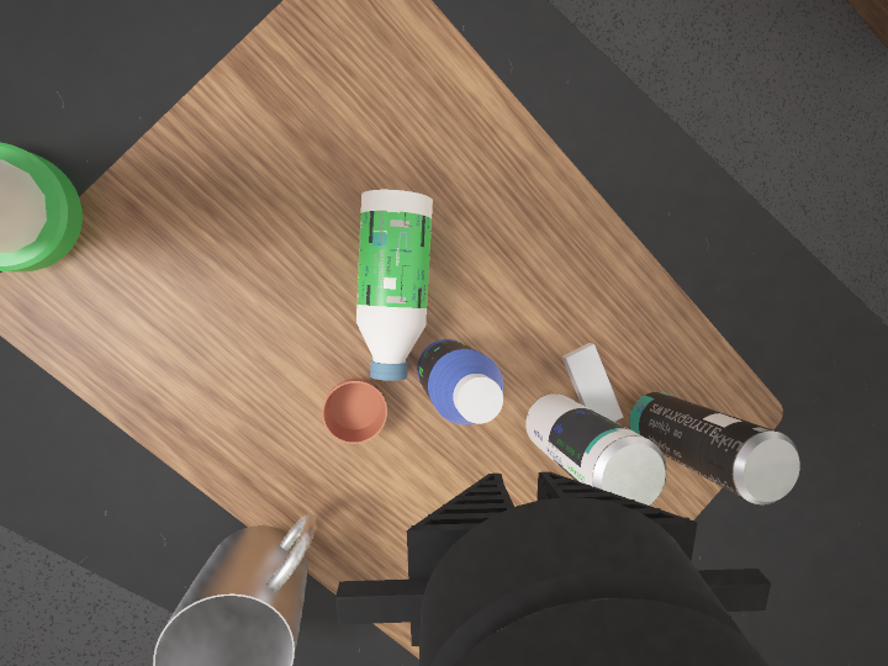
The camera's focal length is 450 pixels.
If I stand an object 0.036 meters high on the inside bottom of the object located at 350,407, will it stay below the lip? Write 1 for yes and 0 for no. 0
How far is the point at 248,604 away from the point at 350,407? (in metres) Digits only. 0.191
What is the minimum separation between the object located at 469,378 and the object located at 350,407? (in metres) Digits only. 0.033
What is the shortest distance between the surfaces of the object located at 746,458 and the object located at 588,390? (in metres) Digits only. 0.010
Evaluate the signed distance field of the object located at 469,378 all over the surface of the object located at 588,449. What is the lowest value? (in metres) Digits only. 0.059
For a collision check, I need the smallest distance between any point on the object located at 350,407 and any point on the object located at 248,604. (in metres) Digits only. 0.059
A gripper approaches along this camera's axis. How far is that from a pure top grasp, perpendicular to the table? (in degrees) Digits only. 11
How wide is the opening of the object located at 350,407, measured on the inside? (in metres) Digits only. 0.049
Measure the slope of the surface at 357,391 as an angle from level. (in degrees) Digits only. 0
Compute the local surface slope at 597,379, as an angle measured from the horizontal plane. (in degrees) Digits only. 0
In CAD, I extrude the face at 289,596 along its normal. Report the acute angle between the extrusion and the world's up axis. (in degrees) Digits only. 89
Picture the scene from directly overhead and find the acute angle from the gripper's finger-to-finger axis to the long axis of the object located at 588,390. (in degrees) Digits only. 67
